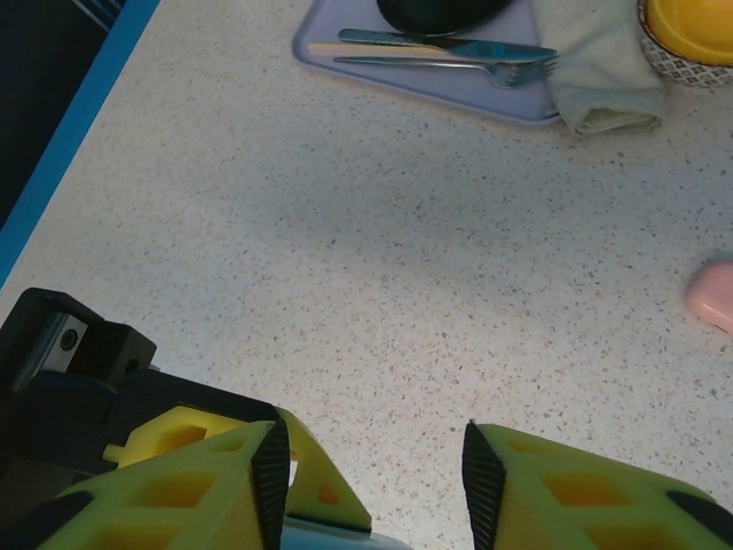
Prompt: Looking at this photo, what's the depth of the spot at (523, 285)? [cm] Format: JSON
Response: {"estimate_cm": 36.2}

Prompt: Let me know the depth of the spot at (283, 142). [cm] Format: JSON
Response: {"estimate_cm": 47.3}

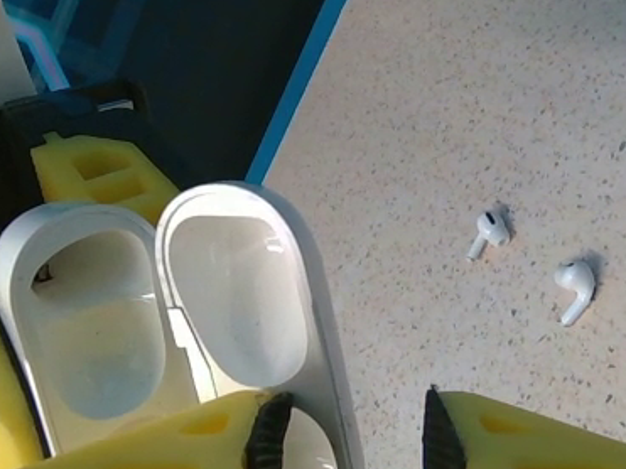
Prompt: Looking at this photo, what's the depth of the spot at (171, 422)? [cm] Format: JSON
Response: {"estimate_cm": 8.1}

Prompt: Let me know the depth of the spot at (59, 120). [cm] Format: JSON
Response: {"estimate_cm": 14.6}

